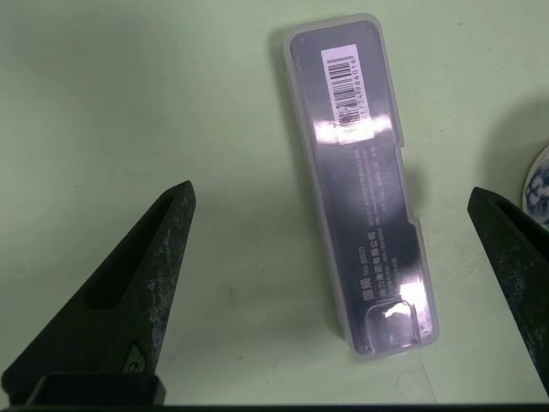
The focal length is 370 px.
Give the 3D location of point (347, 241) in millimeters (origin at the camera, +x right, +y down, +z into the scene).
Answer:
(27, 13, 134)

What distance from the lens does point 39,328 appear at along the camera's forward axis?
15.1 cm

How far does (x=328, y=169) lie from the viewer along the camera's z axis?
0.132 m

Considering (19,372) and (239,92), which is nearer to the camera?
(19,372)

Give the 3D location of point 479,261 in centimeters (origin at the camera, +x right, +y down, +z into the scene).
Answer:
(8.6, 2.3, 14.8)

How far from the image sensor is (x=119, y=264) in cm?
8.7

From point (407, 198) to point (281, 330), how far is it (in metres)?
0.073

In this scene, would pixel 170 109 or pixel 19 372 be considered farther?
pixel 170 109

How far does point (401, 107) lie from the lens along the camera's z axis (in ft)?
0.475

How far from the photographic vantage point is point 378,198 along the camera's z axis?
5.21 inches

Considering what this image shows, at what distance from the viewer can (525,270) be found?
8.5 cm

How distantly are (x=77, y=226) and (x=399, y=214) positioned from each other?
0.405 feet

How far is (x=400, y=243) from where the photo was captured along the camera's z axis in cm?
13.3

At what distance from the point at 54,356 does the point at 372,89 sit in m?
0.118

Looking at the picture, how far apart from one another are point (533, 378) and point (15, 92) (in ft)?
0.795

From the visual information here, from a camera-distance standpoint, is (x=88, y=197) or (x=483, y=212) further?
(x=88, y=197)

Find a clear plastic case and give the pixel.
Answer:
[360,188]

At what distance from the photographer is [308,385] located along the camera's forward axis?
15.1 centimetres
